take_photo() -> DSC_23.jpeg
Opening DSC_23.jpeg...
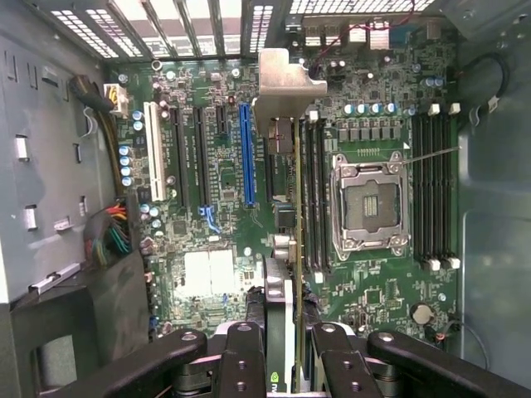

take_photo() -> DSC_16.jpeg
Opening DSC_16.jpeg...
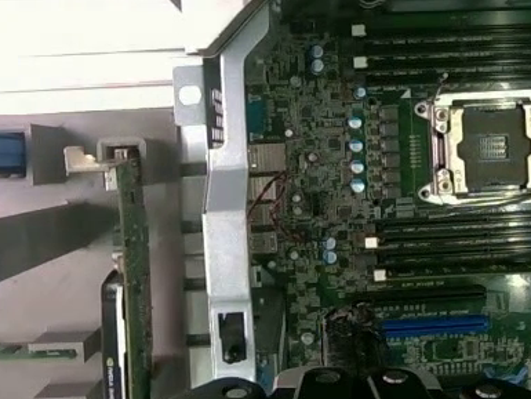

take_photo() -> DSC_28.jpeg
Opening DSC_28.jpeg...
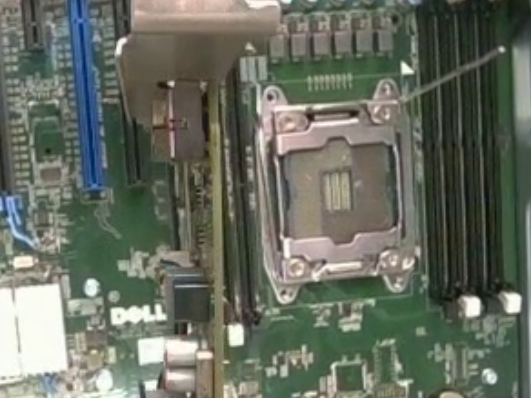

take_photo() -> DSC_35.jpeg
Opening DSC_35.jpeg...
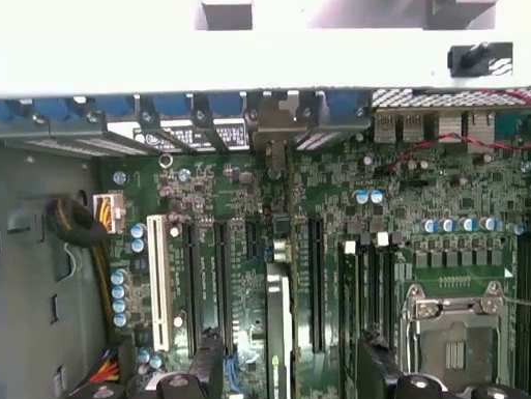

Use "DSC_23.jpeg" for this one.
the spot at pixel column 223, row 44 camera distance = 10.4 in
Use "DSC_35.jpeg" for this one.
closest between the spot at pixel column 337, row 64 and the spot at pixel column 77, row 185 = the spot at pixel column 337, row 64
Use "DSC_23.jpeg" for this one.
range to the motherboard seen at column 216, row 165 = 11.9 in
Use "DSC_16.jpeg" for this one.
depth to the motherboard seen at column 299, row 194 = 14.0 in
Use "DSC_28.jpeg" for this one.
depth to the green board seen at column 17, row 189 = 12.6 in
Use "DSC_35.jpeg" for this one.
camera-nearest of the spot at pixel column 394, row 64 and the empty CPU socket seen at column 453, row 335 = the spot at pixel column 394, row 64
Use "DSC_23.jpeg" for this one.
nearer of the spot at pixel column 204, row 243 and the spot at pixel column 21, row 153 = the spot at pixel column 21, row 153
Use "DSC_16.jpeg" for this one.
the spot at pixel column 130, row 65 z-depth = 14.9 in
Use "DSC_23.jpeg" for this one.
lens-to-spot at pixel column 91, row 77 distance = 10.4 in
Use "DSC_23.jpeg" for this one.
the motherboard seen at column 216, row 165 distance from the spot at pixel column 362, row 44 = 6.6 in
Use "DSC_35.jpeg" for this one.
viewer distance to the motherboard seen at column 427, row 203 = 10.7 in
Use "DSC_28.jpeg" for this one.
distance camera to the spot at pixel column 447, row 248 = 14.5 in
